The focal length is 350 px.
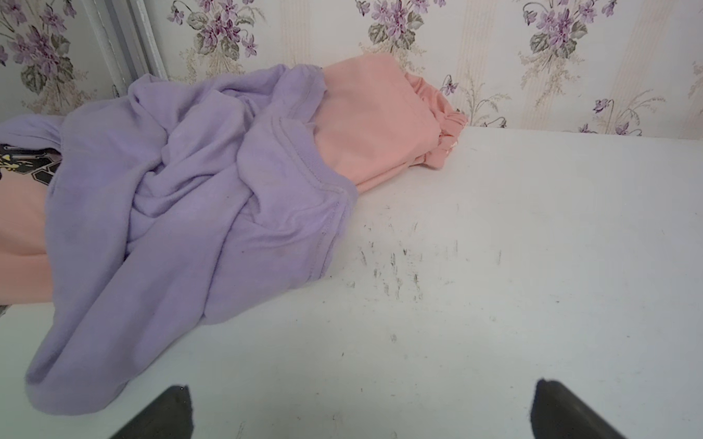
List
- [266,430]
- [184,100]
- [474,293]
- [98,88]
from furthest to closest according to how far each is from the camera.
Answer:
[98,88], [184,100], [474,293], [266,430]

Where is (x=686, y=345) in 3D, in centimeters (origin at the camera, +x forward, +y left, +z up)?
(24.3, -23.8, -8.3)

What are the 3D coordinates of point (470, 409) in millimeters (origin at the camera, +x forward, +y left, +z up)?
(214, -72, -107)

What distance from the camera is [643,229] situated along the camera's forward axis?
0.327 m

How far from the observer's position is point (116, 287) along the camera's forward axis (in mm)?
215

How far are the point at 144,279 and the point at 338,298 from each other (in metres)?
0.128

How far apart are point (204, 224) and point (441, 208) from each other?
215mm

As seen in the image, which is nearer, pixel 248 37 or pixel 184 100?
pixel 184 100

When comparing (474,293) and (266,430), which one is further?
(474,293)

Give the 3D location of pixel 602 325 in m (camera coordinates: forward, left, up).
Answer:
(0.253, -0.185, -0.073)

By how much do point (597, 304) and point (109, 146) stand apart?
0.398 m

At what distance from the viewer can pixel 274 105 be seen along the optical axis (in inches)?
13.35

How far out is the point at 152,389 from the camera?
0.224 metres

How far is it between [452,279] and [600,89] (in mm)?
383

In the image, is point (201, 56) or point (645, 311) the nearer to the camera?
point (645, 311)

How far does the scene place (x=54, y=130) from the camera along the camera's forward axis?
0.973 feet

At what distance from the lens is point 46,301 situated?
0.267 metres

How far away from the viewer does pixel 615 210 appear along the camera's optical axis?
13.56 inches

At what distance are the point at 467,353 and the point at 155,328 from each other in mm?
200

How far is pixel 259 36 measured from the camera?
45.8cm

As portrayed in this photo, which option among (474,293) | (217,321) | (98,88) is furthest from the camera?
(98,88)

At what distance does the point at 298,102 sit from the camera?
1.183ft

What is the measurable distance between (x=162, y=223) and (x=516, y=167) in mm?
360
